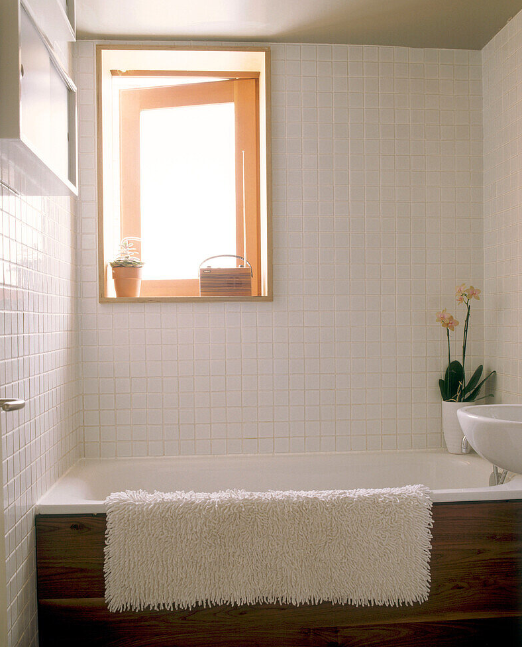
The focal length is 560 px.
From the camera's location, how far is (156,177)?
2760mm

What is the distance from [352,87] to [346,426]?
1.53 metres

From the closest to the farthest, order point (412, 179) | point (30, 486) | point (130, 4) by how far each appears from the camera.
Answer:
point (30, 486), point (130, 4), point (412, 179)

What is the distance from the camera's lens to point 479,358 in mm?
2633

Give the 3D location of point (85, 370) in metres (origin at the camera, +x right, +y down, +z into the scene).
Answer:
(-0.77, 0.21, 2.47)

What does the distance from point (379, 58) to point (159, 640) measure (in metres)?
2.48

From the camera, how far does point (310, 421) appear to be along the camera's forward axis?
2544 millimetres

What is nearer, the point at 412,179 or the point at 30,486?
the point at 30,486

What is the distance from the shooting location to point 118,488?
235 cm

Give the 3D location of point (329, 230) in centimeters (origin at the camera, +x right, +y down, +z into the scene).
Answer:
(31, -42, 255)

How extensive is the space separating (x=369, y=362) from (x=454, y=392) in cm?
40

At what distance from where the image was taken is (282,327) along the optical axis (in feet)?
8.34

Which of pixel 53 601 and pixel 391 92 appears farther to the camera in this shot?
pixel 391 92

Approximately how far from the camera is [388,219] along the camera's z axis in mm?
2585

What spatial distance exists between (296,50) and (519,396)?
5.81 ft

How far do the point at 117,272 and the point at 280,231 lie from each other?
0.75m

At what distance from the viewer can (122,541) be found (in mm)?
1717

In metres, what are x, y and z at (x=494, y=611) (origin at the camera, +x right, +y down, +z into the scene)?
(0.76, 0.94, 1.82)

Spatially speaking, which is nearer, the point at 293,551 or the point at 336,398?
the point at 293,551

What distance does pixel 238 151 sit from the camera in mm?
2778

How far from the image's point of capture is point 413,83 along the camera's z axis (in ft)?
8.52

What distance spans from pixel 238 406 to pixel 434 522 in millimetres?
1005

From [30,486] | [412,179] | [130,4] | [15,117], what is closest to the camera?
[15,117]
